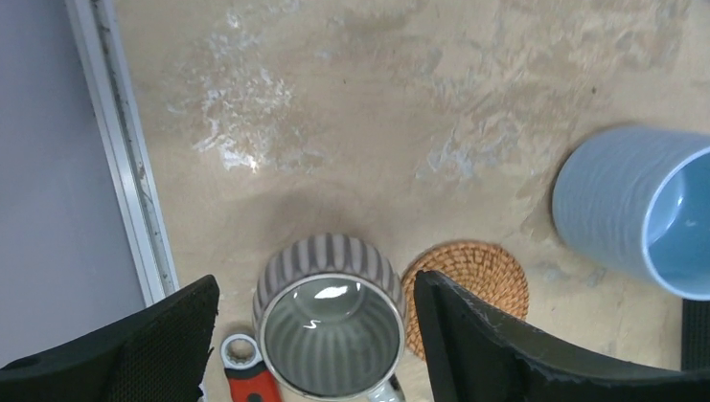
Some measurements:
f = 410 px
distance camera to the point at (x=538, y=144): 30.8cm
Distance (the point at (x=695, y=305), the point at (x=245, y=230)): 36.5cm
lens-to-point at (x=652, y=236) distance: 31.9cm
